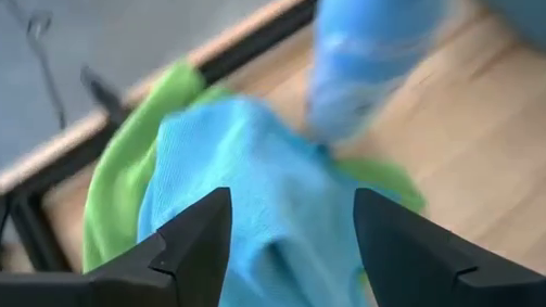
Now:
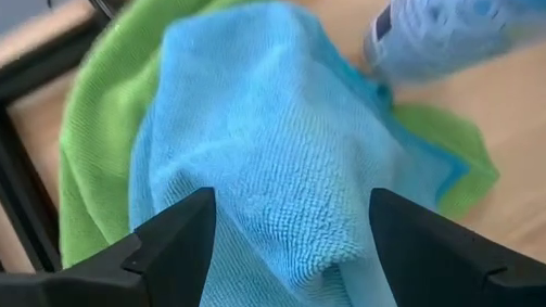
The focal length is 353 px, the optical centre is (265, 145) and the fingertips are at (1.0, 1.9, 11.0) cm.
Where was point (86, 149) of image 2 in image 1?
[105, 216]
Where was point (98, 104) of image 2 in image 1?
[113, 184]
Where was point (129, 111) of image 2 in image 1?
[136, 186]
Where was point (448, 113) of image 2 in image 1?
[380, 161]
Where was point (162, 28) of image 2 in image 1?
[157, 125]
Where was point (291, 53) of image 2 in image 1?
[244, 127]
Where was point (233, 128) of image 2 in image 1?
[209, 182]
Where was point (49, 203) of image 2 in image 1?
[72, 270]
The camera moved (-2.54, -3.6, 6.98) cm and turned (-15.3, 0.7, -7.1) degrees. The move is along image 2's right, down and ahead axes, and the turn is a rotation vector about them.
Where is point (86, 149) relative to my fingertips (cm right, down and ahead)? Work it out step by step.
Same point in image 1: (105, 216)
Lens distortion: small
With the camera's turn undone = (105, 216) rotated by (15.3, -0.7, 7.1) degrees = (100, 101)
Shift in y = 101 - 149 = -48 px
Pixels from centre = 101 - 145 = -44 px
Depth = (focal length * move down - pixels from centre * move ahead) / shift = (353 * (-3.6) - (-44) * 6.98) / (-48) = (-1270.8 - (-307.12)) / (-48) = -963.68 / (-48) = 20.1 cm
Right of the camera = (x - centre x) * depth / focal length = (86 - 265) * 20.1 / 353 = -10.2 cm
Down from the camera = (y - centre y) * depth / focal length = (149 - 145) * 20.1 / 353 = 0.2 cm
From the fingertips = (right, down, depth) - fingertips = (-10.2, 0.2, 20.1) - (1.0, 1.9, 11.0) = (-11.2, -1.7, 9.1) cm
Is that point where the fingertips would close? no
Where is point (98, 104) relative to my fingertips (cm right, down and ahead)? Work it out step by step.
Same point in image 1: (113, 184)
Lens distortion: small
With the camera's turn undone = (113, 184) rotated by (15.3, -0.7, 7.1) degrees = (108, 69)
Shift in y = 69 - 104 = -35 px
Pixels from centre = 69 - 145 = -76 px
Depth = (focal length * move down - pixels from centre * move ahead) / shift = (353 * (-3.6) - (-76) * 6.98) / (-35) = (-1270.8 - (-530.48)) / (-35) = -740.32 / (-35) = 21.2 cm
Right of the camera = (x - centre x) * depth / focal length = (98 - 265) * 21.2 / 353 = -10.0 cm
Down from the camera = (y - centre y) * depth / focal length = (104 - 145) * 21.2 / 353 = -2.5 cm
From the fingertips = (right, down, depth) - fingertips = (-10.0, -2.5, 21.2) - (1.0, 1.9, 11.0) = (-11.0, -4.4, 10.2) cm
Is that point where the fingertips would close? no
